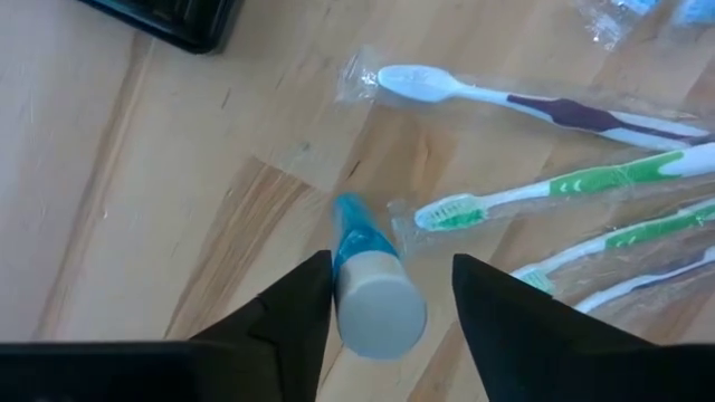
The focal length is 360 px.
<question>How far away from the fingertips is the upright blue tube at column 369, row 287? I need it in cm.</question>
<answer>~2.1 cm</answer>
